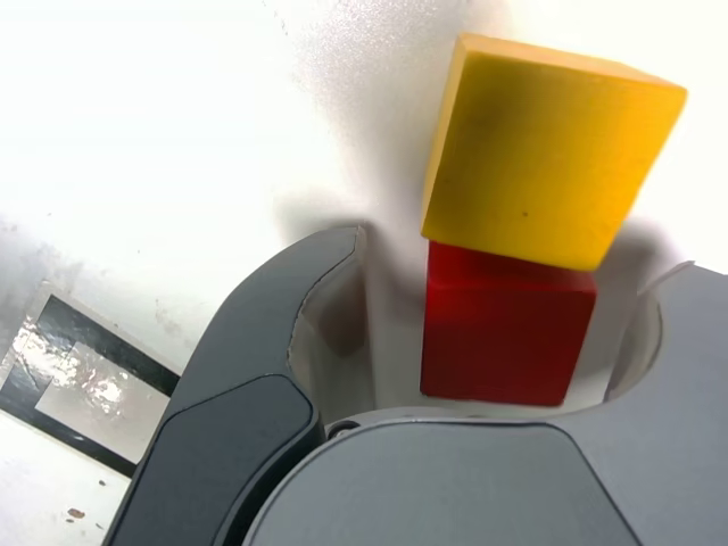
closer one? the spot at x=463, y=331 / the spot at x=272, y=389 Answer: the spot at x=272, y=389
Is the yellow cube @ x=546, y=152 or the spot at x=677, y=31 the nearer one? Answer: the yellow cube @ x=546, y=152
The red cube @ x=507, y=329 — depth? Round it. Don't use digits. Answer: eleven centimetres
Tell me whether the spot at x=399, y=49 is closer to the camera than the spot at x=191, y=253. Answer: yes
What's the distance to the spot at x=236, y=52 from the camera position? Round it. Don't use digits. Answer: twelve centimetres
